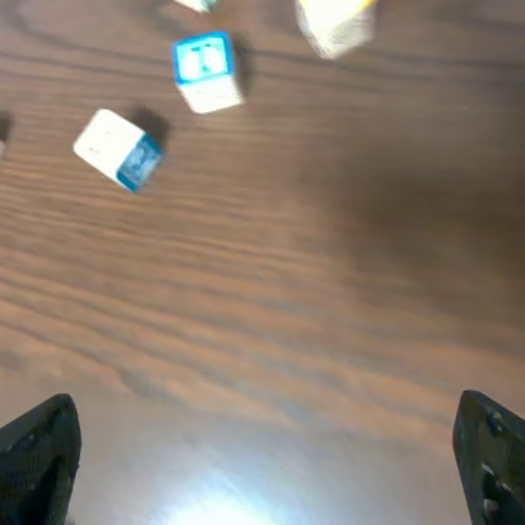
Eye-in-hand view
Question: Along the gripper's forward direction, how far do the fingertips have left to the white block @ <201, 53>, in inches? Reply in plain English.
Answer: The remaining forward travel before the fingers are even with the white block @ <201, 53> is 8.5 inches.

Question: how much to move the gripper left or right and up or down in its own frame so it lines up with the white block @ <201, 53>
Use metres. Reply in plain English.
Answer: The in-plane displacement from the gripper axis to the white block @ <201, 53> amounts to 0.033 metres left and 0.067 metres up.

